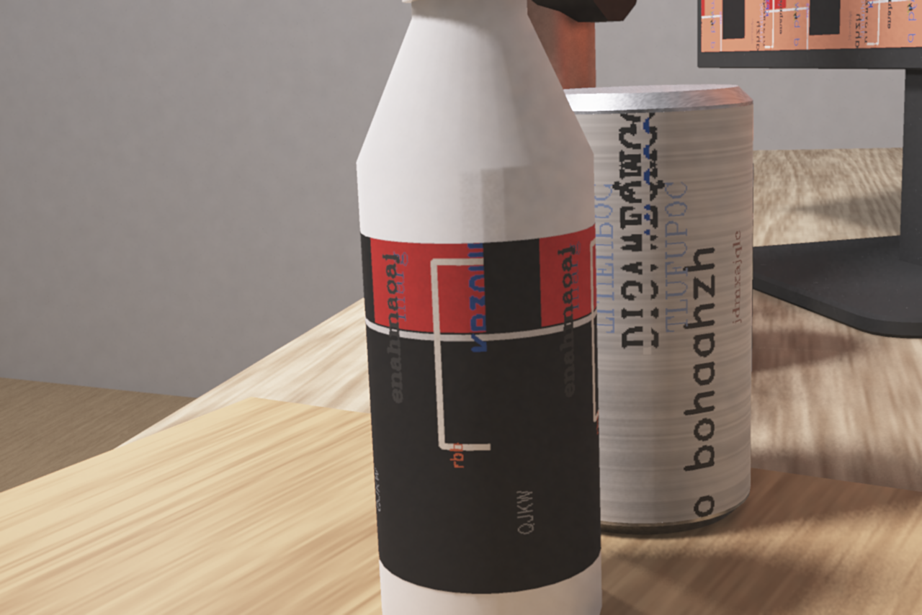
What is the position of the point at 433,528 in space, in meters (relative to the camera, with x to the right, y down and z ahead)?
(-0.006, 0.050, 0.277)

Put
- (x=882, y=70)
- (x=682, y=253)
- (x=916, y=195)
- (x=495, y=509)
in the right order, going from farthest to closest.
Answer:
(x=882, y=70), (x=916, y=195), (x=682, y=253), (x=495, y=509)

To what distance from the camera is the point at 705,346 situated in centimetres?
33.4

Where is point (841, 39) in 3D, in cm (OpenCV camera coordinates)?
(22.2, -15.7, 72.2)

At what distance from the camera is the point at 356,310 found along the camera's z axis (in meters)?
0.674

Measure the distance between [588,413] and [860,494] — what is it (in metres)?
0.129

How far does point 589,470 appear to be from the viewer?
286mm

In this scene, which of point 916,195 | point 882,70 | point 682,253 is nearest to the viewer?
point 682,253

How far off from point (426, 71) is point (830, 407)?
259 millimetres

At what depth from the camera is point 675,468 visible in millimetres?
338

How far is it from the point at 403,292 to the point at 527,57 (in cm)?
5.8

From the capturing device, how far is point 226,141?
3508 millimetres

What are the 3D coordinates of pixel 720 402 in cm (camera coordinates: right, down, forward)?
(7.2, 2.6, 34.0)

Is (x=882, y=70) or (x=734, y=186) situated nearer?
(x=734, y=186)

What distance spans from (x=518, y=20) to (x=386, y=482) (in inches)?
4.27

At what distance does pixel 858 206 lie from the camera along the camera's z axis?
1004 millimetres

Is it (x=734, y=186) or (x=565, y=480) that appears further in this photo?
(x=734, y=186)

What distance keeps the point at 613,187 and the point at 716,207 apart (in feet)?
0.094

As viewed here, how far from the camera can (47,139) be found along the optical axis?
12.459 ft

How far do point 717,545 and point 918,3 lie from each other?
0.417m

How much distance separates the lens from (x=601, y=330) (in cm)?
33.3

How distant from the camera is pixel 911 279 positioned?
64.3 cm
